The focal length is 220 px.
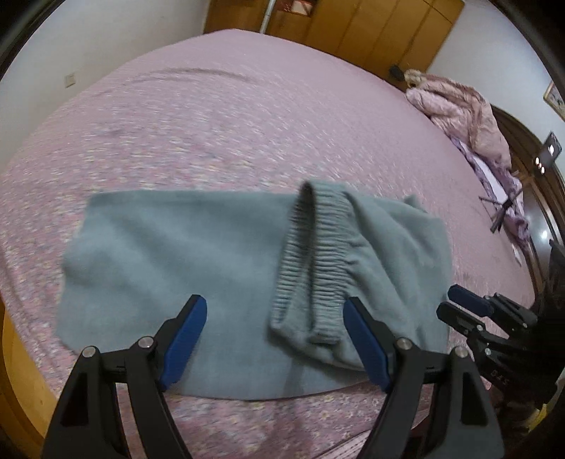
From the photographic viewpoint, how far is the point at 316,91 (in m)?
0.427

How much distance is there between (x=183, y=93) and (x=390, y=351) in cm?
41.2

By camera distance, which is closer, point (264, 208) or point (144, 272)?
point (144, 272)

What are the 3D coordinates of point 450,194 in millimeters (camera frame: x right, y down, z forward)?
(436, -120, 397)

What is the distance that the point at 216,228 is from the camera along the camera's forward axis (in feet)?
0.588

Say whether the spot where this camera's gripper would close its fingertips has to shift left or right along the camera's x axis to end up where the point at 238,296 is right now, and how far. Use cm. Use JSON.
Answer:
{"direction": "left", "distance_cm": 2.7}

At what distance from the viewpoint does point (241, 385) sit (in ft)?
0.428

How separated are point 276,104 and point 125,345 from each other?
1.294 ft

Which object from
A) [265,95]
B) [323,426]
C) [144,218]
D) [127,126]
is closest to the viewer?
[323,426]

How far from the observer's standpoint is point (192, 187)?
19.3 centimetres

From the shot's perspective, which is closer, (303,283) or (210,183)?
(303,283)

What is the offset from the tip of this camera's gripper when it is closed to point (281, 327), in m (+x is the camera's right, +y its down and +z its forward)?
(0.006, 0.026, 0.018)

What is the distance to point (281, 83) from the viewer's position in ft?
1.286

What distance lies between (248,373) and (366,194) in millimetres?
246

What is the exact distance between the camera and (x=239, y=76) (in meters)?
0.362

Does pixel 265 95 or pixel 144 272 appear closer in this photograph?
pixel 144 272

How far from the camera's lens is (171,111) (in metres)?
0.247

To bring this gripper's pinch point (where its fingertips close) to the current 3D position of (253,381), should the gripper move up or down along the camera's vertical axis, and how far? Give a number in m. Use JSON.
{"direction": "down", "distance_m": 0.065}

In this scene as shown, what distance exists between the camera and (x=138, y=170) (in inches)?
7.30

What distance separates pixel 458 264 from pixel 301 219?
305mm

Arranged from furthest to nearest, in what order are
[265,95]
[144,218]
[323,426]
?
[265,95] > [144,218] > [323,426]

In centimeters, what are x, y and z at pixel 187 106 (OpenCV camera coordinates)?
(-12.9, -20.3, 26.1)

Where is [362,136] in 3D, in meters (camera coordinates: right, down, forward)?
(0.172, -0.207, 0.363)

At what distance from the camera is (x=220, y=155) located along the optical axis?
22.5 centimetres

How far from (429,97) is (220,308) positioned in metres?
1.597

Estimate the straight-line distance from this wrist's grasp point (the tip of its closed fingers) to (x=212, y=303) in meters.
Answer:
0.052

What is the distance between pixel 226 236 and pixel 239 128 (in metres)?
0.169
